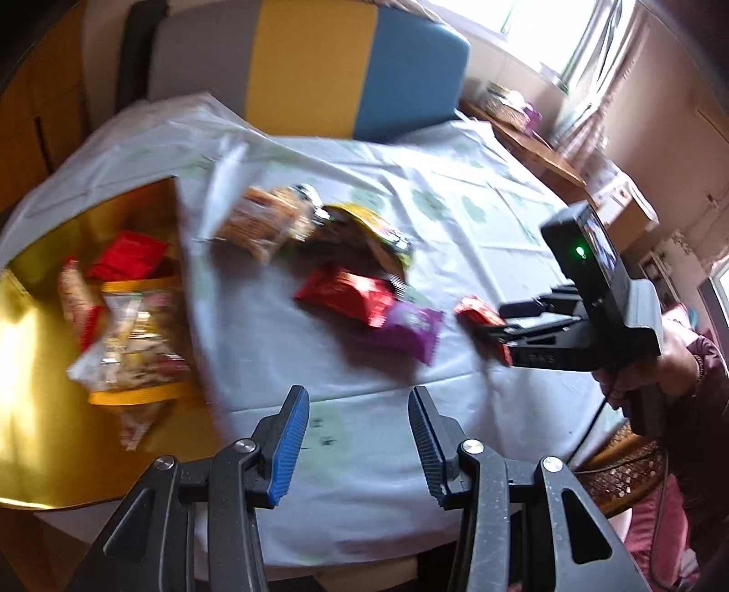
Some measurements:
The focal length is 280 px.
Is it more than 0.2 m from the camera to the red snack seen at (479, 312)? Reply YES or NO. -> YES
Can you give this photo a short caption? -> Grippers and packaged snacks on a covered table
From where this photo was taken, how far away is the red packet seen at (128, 257) (metres)? -> 0.189 m
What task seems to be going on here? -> Wrapped snacks seem to be getting sorted or moved between the cloth-covered table and the gold container.
depth from camera for the spot at pixel (322, 149)
I need it in metres. -> 0.381 m
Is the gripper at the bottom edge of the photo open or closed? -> The gripper is open, with a wide gap between its two jaws.
how far is it the red packet seen at (128, 257) to the spot at pixel (455, 448)
I need it in metres. -> 0.284 m
